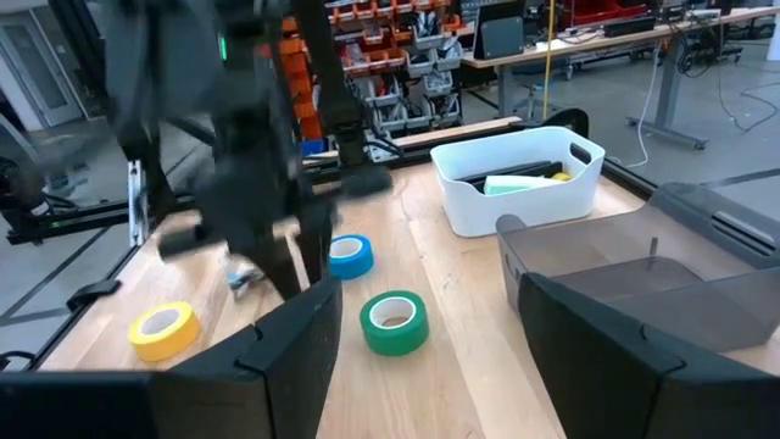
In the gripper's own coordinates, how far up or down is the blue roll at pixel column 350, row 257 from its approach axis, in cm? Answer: down: 14.1
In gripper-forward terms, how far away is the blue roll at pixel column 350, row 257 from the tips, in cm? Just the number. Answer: 31.3
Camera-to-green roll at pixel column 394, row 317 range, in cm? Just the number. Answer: 36.2
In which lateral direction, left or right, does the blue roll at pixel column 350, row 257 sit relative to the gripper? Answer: left
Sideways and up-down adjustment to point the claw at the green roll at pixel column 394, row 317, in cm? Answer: left: 0.8, then down: 15.3
